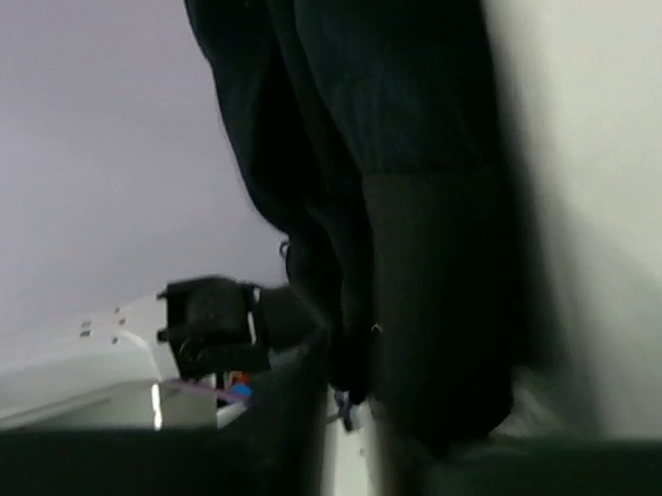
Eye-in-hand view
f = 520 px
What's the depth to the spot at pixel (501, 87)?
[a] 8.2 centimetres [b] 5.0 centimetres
a
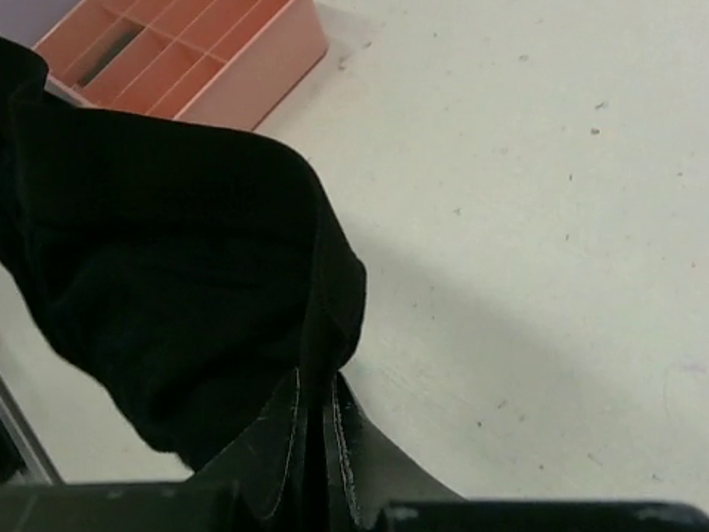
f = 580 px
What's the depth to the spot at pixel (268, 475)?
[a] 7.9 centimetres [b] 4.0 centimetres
a
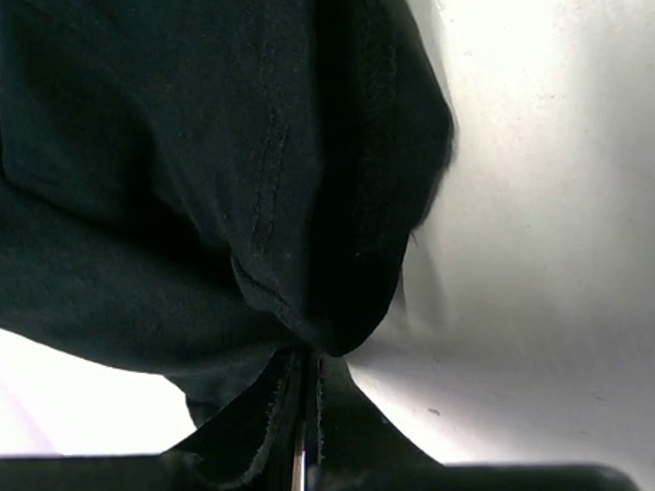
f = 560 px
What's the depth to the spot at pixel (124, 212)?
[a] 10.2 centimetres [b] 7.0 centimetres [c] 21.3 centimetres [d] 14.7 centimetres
d
